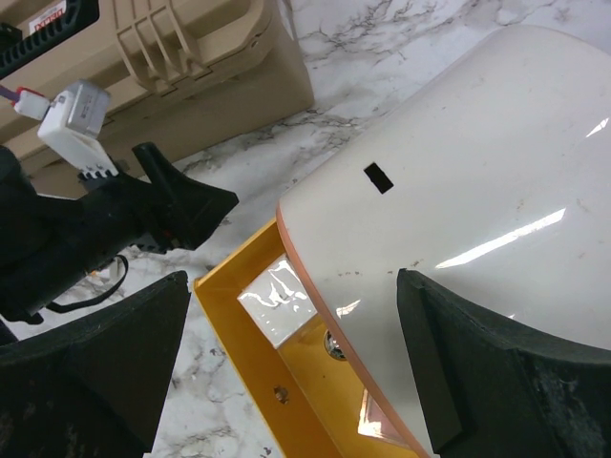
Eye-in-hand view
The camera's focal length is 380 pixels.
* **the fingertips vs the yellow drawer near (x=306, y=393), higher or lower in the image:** higher
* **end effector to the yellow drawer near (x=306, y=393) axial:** 22 mm
